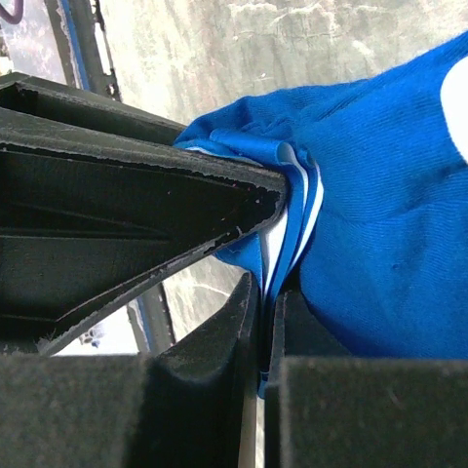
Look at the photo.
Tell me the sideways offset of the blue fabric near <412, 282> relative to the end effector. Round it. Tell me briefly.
That's 0.03 m to the right.
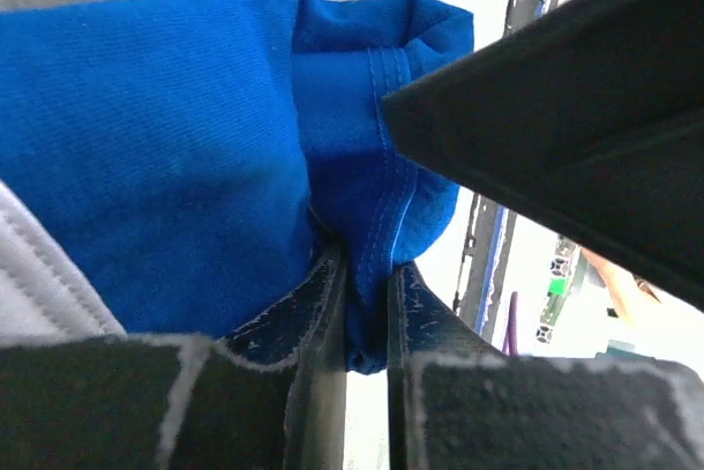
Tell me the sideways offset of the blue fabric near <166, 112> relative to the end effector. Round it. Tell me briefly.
That's 0.03 m to the left.
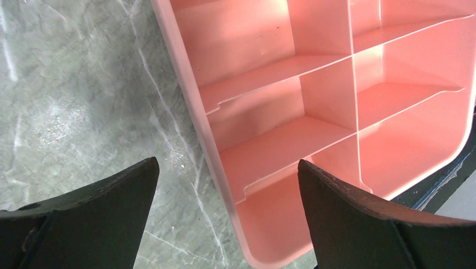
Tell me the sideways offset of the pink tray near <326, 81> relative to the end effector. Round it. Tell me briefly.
That's 0.08 m to the right.
